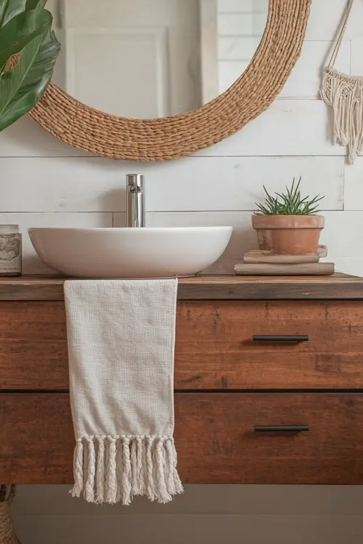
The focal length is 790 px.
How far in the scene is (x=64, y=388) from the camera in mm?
1544

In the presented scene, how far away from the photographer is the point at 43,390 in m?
1.55

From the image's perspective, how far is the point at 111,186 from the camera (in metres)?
2.00

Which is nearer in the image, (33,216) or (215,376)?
(215,376)

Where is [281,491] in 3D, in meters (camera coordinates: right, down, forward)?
(0.26, 0.56, 2.05)

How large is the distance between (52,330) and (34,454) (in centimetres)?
25

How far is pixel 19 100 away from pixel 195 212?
1.75 feet

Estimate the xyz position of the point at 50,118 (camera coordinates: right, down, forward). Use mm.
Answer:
(-321, -375, 1926)

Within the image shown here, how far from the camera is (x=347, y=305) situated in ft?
5.14

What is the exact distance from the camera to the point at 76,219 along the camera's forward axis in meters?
2.00

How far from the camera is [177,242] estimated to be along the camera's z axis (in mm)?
1559

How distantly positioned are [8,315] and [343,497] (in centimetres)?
104

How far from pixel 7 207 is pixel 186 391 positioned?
0.74m

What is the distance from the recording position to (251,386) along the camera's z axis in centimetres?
156

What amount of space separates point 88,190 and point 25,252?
0.23 m

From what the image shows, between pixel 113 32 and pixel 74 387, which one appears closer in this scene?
pixel 74 387

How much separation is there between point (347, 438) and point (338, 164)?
76 cm

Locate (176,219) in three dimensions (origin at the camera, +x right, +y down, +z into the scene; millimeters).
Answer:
(-14, -132, 2014)

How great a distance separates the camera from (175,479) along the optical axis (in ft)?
4.98

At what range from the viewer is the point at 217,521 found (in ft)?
6.72
